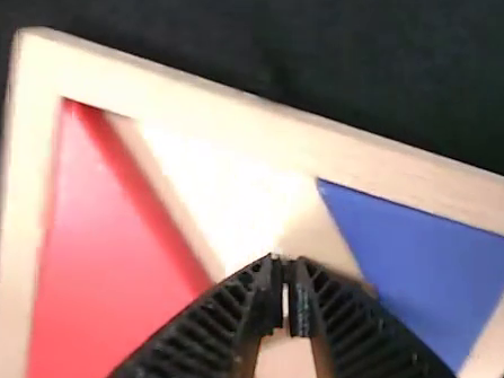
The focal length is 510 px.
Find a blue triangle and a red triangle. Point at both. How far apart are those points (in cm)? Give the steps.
Blue triangle: at (426, 267), depth ≈ 11.8 cm
Red triangle: at (100, 267), depth ≈ 12.4 cm
Offset in the image plane ≈ 7.7 cm
Depth offset = 12.4 - 11.8 = 0.6 cm
Straight-line distance = sqrt(offset in the image plane^2 + depth offset^2) = sqrt(7.7^2 + 0.6^2) = 7.7 cm
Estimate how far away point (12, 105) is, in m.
0.109
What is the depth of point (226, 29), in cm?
10.6
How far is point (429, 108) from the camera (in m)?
0.108
